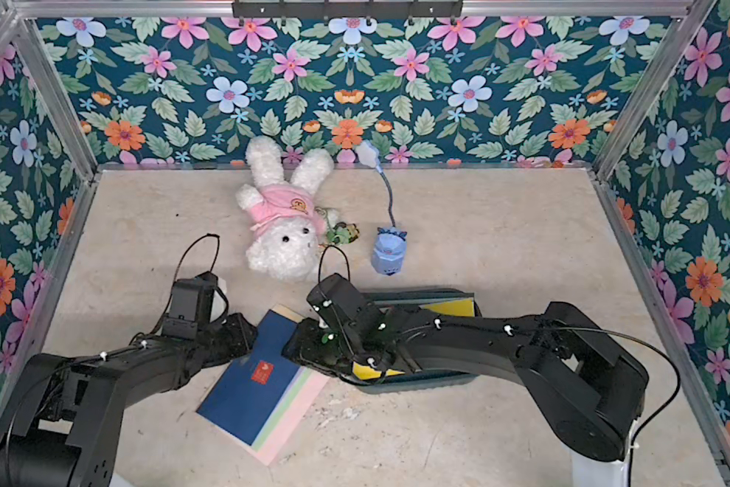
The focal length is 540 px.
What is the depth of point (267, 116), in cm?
115.9
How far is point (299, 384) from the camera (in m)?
0.91
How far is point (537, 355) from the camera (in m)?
0.51
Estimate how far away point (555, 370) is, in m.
0.50
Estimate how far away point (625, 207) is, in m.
1.19
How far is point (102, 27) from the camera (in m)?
0.99
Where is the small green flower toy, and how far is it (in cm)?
(346, 234), 108.4 cm
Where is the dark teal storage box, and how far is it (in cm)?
(414, 299), 92.2 cm
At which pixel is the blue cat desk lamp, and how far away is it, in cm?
(389, 247), 98.6 cm
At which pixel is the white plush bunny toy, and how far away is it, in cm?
(287, 225), 99.0 cm
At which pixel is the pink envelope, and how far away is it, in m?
(313, 386), 0.905 m
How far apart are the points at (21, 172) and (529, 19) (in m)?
0.99
